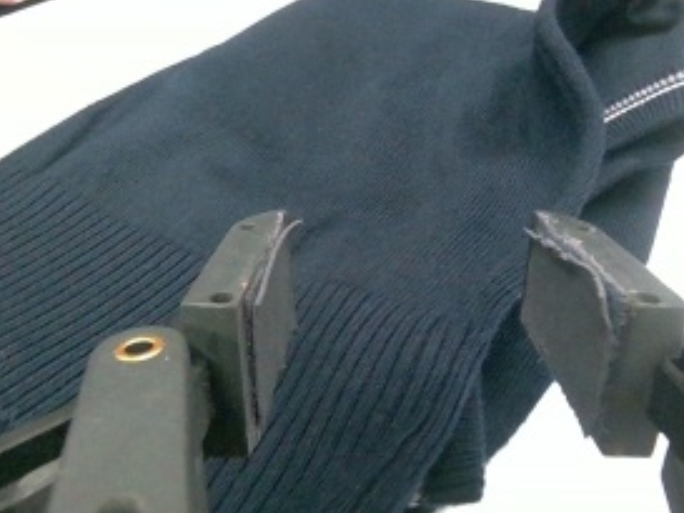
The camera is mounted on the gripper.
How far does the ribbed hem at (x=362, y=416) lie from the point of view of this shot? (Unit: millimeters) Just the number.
129
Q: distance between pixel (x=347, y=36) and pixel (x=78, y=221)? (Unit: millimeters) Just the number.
177
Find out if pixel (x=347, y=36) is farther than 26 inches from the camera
No.
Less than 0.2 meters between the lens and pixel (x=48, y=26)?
No.
